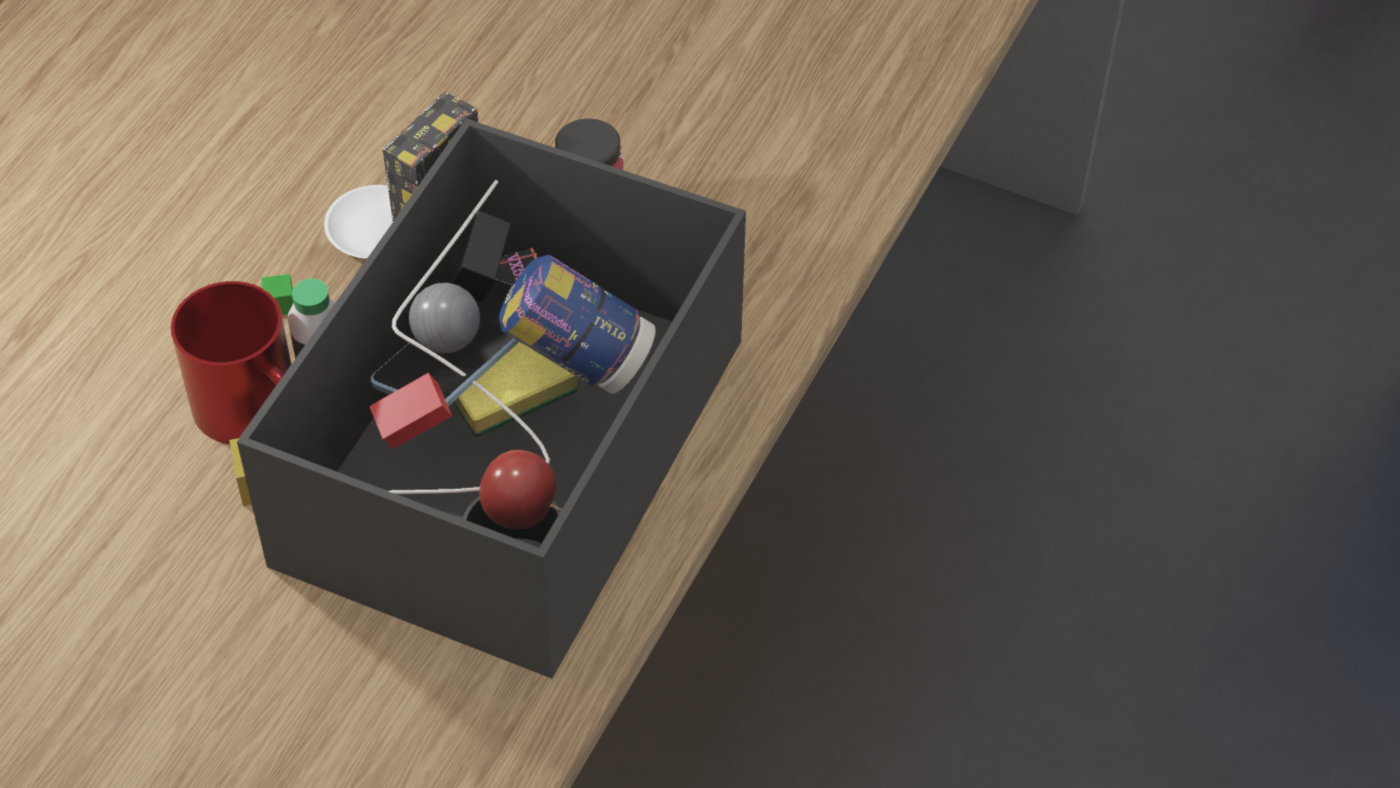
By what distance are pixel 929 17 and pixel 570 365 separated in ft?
2.173

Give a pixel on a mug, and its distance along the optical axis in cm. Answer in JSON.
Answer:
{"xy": [229, 336], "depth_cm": 202.0}

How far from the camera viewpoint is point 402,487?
77.53 inches

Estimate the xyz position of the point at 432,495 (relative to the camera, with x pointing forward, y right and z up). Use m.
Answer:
(1.964, -0.224, -0.085)

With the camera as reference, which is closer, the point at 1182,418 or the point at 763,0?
the point at 763,0

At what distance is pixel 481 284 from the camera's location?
1951mm

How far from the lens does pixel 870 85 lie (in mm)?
2277

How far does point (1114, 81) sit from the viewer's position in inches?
127.71

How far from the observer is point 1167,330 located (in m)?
2.966

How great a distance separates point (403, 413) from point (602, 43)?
1.961ft

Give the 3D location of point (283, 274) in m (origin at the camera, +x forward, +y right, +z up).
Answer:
(2.085, -0.370, 0.106)

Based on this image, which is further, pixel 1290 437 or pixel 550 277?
pixel 1290 437

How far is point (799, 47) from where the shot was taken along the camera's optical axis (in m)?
2.309

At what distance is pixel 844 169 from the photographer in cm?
220.7

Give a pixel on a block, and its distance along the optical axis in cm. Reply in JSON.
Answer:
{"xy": [410, 411], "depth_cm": 185.2}

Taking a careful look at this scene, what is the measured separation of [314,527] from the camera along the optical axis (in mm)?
1837

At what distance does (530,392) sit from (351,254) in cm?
29.7

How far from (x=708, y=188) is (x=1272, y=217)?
116.8cm
